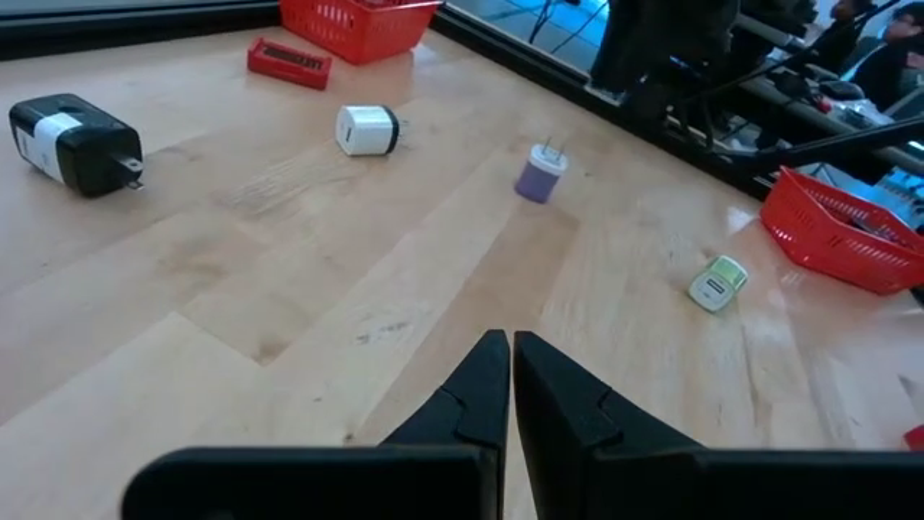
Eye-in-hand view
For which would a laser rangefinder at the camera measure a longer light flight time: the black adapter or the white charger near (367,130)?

The white charger.

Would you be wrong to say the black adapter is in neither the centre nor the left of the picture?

Yes.

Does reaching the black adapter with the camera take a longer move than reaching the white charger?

No.

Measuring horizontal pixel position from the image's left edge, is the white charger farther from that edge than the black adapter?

Yes.

